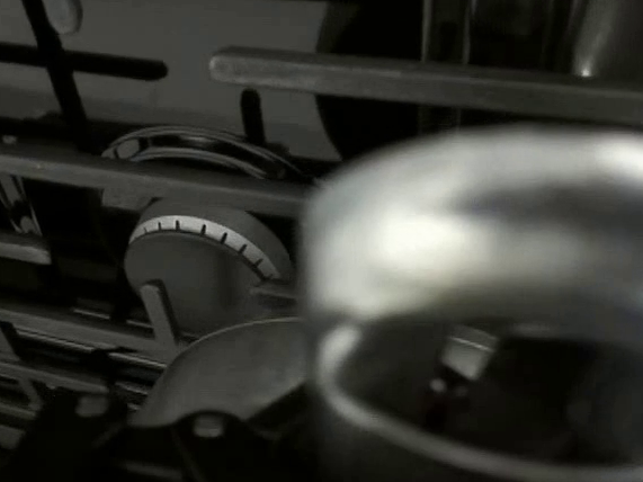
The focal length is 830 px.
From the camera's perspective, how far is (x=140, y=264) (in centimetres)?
34.7

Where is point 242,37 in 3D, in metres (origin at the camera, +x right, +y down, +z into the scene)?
(-0.026, -0.067, 0.275)

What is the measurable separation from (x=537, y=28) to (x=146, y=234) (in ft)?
0.560

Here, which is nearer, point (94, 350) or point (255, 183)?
point (255, 183)

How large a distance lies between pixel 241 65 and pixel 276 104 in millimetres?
68

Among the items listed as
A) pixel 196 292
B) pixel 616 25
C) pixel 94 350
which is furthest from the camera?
pixel 94 350

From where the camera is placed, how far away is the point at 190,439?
116 millimetres

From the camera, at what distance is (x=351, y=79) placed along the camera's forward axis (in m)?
0.218

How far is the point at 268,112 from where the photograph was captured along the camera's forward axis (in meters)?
0.294

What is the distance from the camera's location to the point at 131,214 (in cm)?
33.6

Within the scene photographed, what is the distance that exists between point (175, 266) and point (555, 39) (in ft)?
0.580

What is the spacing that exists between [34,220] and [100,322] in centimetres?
6.6

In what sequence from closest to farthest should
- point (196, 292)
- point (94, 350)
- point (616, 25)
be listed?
1. point (616, 25)
2. point (196, 292)
3. point (94, 350)

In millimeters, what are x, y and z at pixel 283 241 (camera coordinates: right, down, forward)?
(-16, 0, 346)

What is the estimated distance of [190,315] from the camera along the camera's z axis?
1.195 ft

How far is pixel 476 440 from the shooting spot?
12.2cm

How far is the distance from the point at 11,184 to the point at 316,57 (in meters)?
0.169

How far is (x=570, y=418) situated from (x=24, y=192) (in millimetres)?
268

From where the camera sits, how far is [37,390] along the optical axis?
0.448 m

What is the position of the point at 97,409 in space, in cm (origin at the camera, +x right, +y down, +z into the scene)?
(-3.4, 2.6, 12.1)

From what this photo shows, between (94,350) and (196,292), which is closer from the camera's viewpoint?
(196,292)

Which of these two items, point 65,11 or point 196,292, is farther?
point 196,292

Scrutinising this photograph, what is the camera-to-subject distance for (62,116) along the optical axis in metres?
0.319
